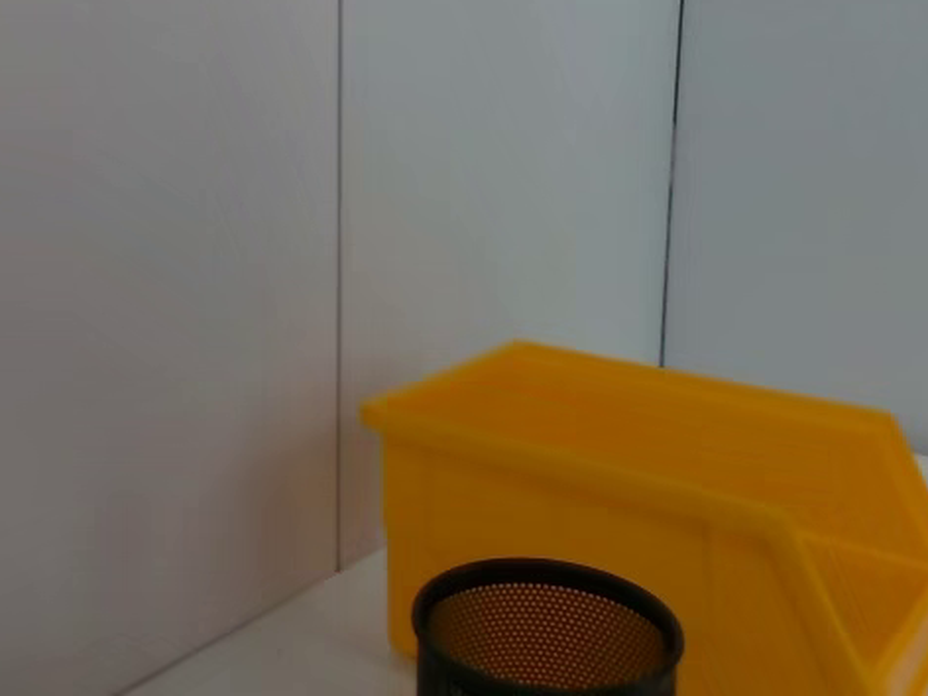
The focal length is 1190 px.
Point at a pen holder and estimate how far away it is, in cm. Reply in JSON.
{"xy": [543, 638], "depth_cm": 41.1}
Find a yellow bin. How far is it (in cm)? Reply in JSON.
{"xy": [639, 502], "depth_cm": 44.7}
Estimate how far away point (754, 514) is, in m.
0.418
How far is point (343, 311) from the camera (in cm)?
60.7
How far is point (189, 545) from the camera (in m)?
0.541
